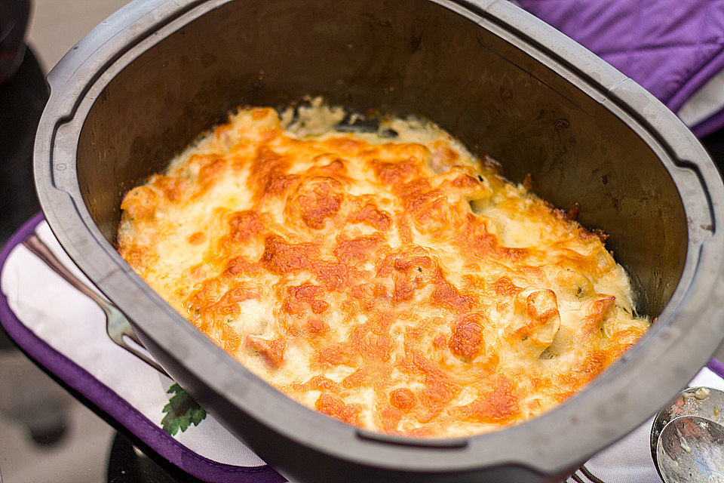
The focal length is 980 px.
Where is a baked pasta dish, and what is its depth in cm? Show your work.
Location: (378, 271)
Edge pixels: (125, 195), (627, 346)
Apparent span = sqrt((627 - 125)^2 + (346 - 195)^2) = 524 px
Real span: about 23.0 cm
Distance from the camera = focal length * real span / apparent span = 980 * 23.0 / 524 = 43.0 cm
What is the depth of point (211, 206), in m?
0.462
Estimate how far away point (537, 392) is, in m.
0.396
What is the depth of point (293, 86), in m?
0.506
